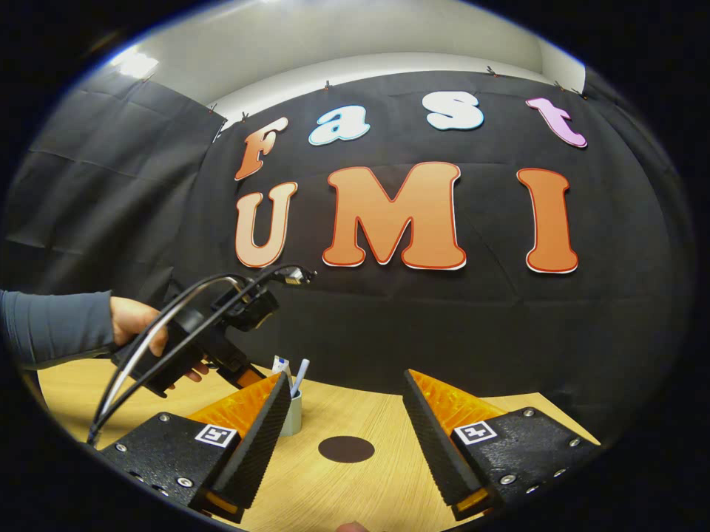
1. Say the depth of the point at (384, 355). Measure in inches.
21.6in
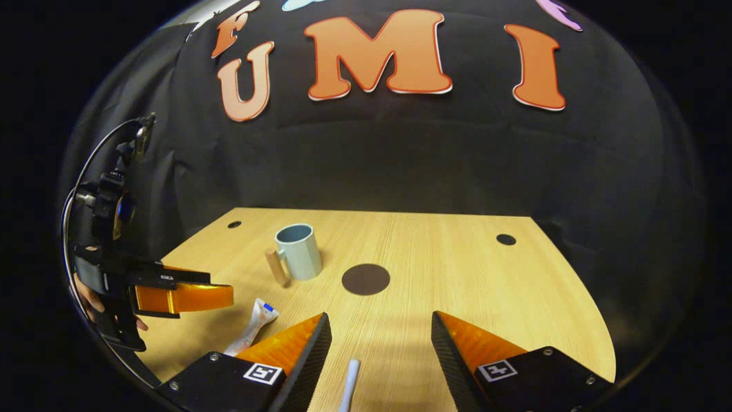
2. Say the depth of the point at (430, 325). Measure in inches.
10.8in
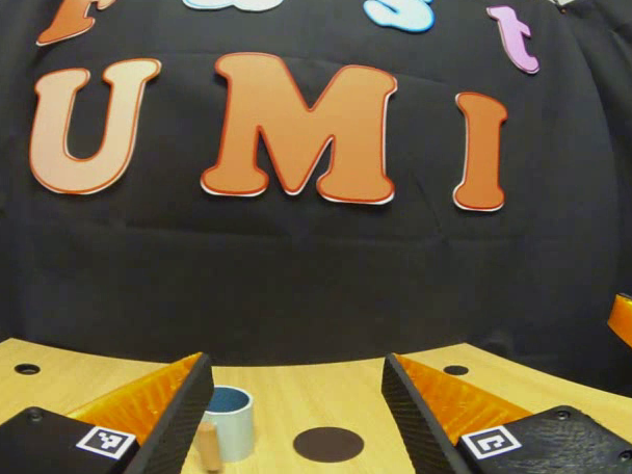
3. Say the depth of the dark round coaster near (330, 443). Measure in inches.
15.4in
